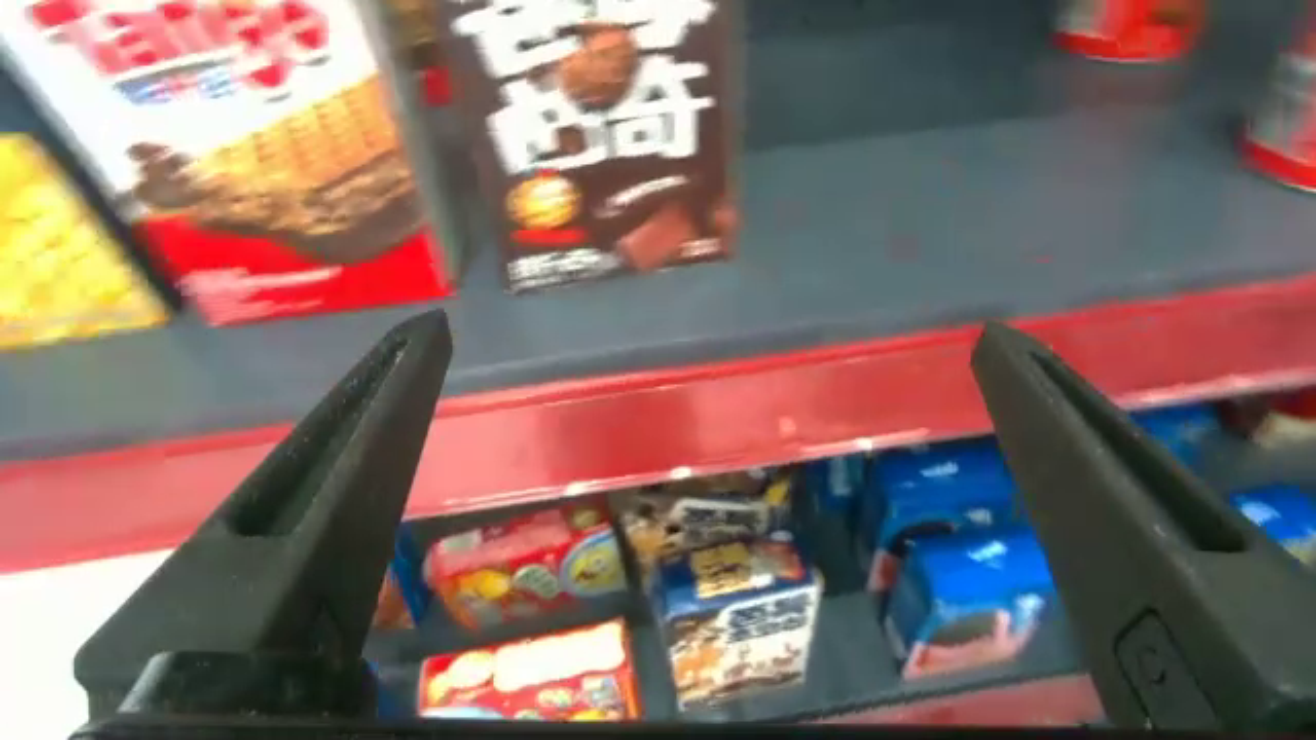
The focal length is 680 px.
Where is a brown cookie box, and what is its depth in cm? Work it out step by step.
Position in the image: (597, 124)
Edges: (469, 145), (733, 145)
Apparent size = 733 - 469 = 264 px
Actual size ~ 9.0 cm
Distance from the camera = focal length * actual size / apparent size = 680 * 9.0 / 264 = 23.2 cm
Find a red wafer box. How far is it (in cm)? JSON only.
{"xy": [247, 165], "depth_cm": 22.4}
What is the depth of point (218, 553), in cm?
7.5
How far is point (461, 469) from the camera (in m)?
0.23
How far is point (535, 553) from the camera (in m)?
0.52
